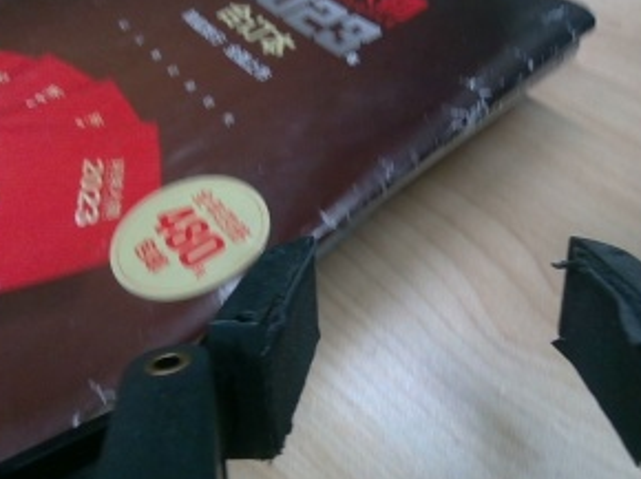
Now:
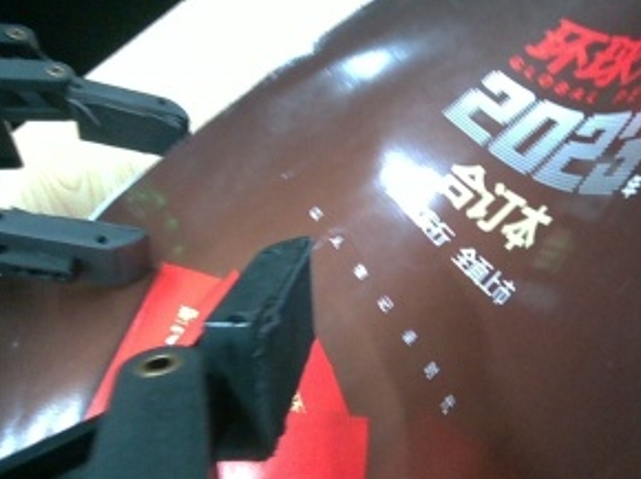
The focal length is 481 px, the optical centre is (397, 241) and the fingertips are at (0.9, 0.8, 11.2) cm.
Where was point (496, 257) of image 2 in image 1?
[256, 55]
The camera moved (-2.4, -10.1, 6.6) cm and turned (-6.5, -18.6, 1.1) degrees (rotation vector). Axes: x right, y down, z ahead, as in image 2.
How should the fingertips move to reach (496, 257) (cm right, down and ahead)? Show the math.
Same point in image 1: (256, 55)
Lens distortion: small
With the camera's turn undone = (256, 55) rotated by (6.5, 18.6, -1.1) degrees = (409, 0)
Shift in y = 0 - 257 = -257 px
Pixels from centre = 0 - 241 = -241 px
Depth = (focal length * move down - pixels from centre * move ahead) / shift = (481 * (-10.1) - (-241) * 6.6) / (-257) = (-4858.1 - (-1590.6)) / (-257) = -3267.5 / (-257) = 12.7 cm
Right of the camera = (x - centre x) * depth / focal length = (496 - 397) * 12.7 / 481 = 2.6 cm
Down from the camera = (y - centre y) * depth / focal length = (257 - 241) * 12.7 / 481 = 0.4 cm
From the fingertips = (right, down, depth) - fingertips = (2.6, 0.4, 12.7) - (0.9, 0.8, 11.2) = (1.7, -0.4, 1.5) cm
If I closed now, would that point be between the fingertips? no
